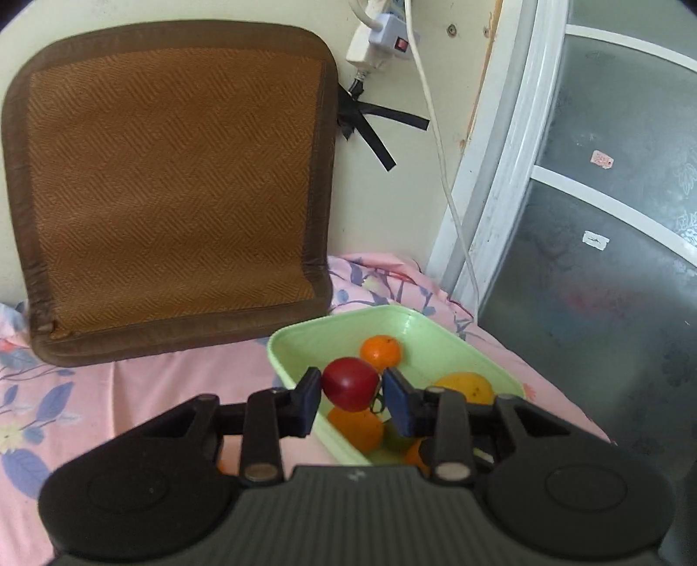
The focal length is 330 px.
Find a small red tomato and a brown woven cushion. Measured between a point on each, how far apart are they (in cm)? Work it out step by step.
Small red tomato: at (349, 380), depth ≈ 14.2 cm
Brown woven cushion: at (170, 154), depth ≈ 26.1 cm
Offset in the image plane ≈ 25.6 cm
Depth offset = 26.1 − 14.2 = 11.9 cm
Distance = √(offset in the image plane² + depth offset²) = √(25.6² + 11.9²) = 28.2 cm
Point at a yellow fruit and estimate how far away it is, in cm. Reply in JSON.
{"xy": [473, 385], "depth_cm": 21.8}
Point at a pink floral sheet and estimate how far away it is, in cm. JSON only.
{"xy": [100, 402], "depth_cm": 19.2}
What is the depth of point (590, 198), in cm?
36.0
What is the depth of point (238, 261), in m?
0.37
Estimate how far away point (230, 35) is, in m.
0.22
